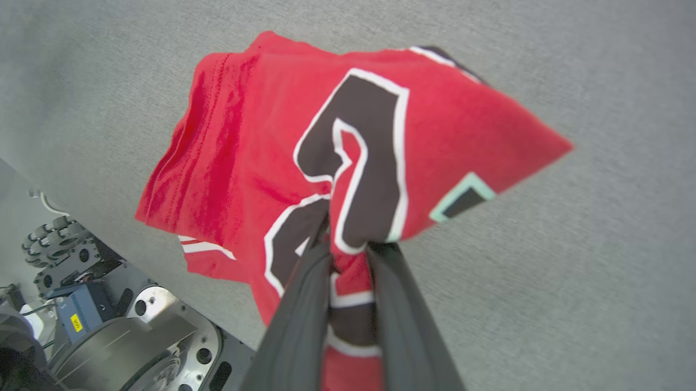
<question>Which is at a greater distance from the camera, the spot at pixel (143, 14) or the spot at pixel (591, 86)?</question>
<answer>spot at pixel (143, 14)</answer>
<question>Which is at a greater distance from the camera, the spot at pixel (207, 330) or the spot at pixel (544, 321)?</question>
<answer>spot at pixel (207, 330)</answer>
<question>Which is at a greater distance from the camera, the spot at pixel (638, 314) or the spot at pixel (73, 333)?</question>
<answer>spot at pixel (73, 333)</answer>
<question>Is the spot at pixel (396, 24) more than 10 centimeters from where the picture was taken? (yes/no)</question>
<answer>yes</answer>
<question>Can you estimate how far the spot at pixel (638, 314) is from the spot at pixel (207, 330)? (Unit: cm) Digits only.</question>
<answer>52.0</answer>
